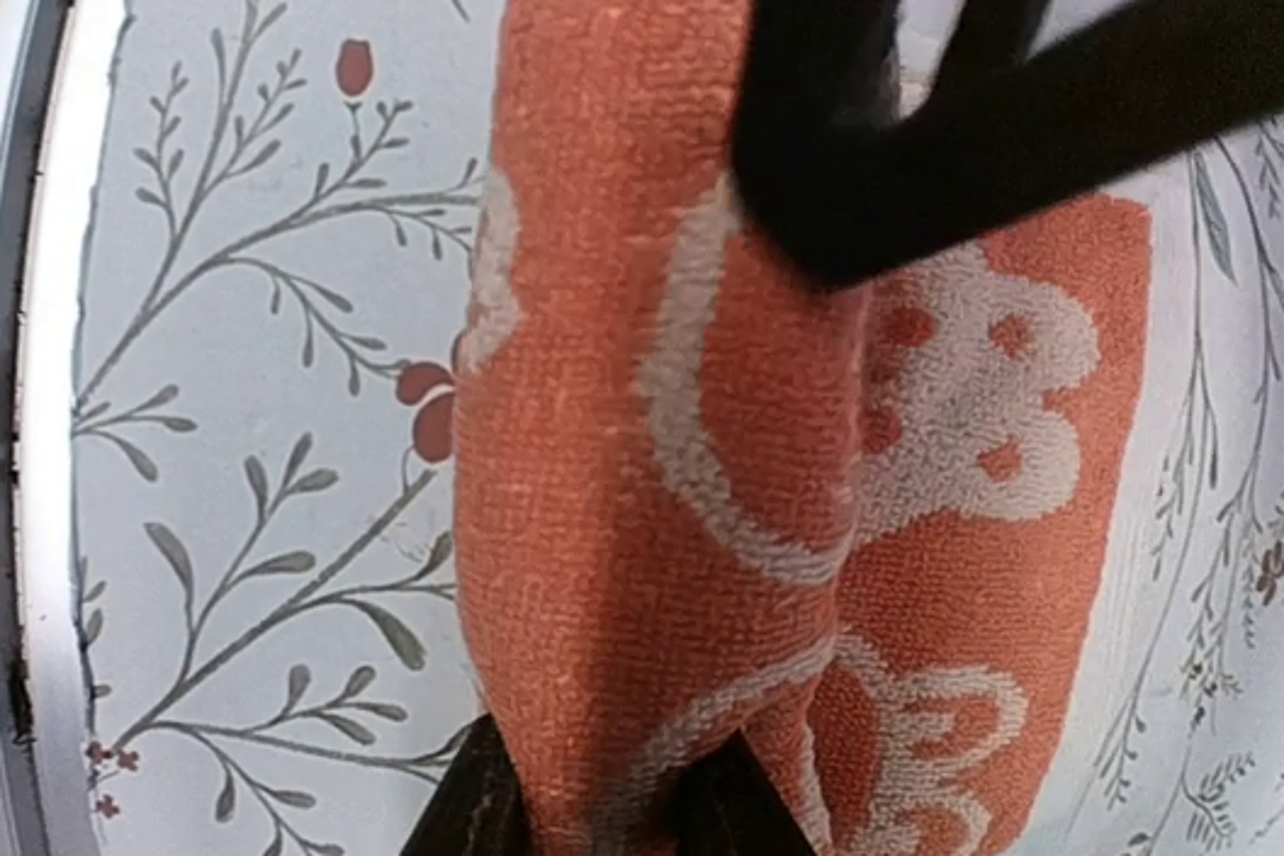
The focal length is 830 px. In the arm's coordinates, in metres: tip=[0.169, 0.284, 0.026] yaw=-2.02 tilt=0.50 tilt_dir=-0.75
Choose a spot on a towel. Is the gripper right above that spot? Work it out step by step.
Towel: at (769, 509)
Where the gripper would land: (603, 746)
Gap right in the image ≈ 0.013 m
Gap up in the image ≈ 0.034 m
Image right, in the arm's axes = (cos(yaw), sin(yaw)) = (cos(-2.02), sin(-2.02)) = (-0.434, -0.901)
Image up, in the arm's axes = (-sin(yaw), cos(yaw)) = (0.901, -0.434)
Move = gap right × image right + gap up × image up = 0.013 × (-0.434, -0.901) + 0.034 × (0.901, -0.434) = (0.025, -0.026) m
Target = tip + move = (0.169, 0.284) + (0.025, -0.026) = (0.194, 0.258) m
Length of the move = √(0.025² + (-0.026)²) = 0.036 m
Lined up (within 0.02 m)? 0.036 ≥ 0.02, so no
